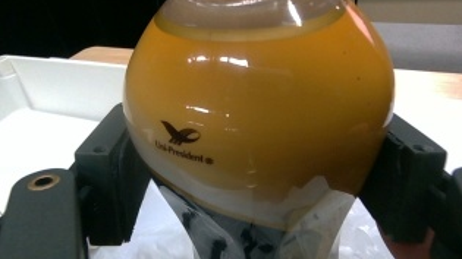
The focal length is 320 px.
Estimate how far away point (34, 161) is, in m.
0.372
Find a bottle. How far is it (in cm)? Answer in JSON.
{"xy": [257, 97], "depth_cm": 6.0}
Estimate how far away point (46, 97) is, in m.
0.444
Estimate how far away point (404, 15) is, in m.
1.349
